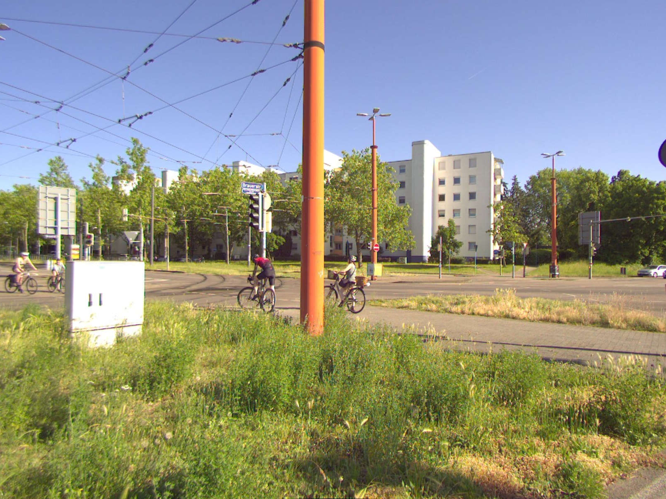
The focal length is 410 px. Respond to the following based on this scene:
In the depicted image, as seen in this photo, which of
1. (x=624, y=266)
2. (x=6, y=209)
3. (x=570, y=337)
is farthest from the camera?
(x=6, y=209)

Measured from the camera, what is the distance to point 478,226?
69933 mm

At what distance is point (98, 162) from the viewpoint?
50.9 meters

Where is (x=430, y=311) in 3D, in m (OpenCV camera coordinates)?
(2.73, 1.67, 11.46)

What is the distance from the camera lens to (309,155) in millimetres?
7594

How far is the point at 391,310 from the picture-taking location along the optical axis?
1154 cm

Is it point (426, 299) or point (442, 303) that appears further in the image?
point (426, 299)

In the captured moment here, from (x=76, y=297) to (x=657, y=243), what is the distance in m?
82.4

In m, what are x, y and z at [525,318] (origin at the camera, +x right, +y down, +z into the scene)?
(4.86, 1.67, 10.29)

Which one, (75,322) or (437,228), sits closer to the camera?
(75,322)

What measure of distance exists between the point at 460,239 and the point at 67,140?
65.0 m

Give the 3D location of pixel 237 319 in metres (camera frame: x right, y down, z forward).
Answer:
(-1.82, 1.29, 7.77)

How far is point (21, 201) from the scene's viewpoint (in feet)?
203

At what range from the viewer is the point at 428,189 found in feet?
237

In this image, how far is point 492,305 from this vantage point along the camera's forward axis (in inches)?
452

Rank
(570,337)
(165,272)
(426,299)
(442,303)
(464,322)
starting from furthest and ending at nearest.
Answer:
(165,272) > (426,299) > (442,303) > (464,322) > (570,337)

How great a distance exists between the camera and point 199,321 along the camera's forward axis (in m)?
8.26

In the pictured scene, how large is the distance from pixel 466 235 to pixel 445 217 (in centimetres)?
485

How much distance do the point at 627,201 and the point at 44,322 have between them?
223ft

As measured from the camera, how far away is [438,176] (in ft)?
242

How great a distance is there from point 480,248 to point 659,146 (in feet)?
216

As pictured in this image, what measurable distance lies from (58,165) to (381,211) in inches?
1737

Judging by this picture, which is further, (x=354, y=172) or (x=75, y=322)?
(x=354, y=172)
